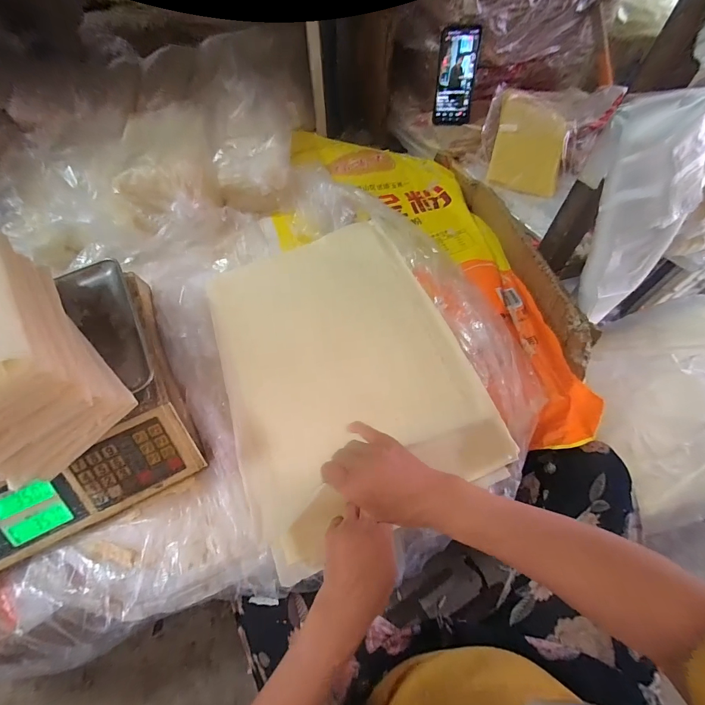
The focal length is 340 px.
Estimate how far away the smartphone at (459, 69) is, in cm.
68.9
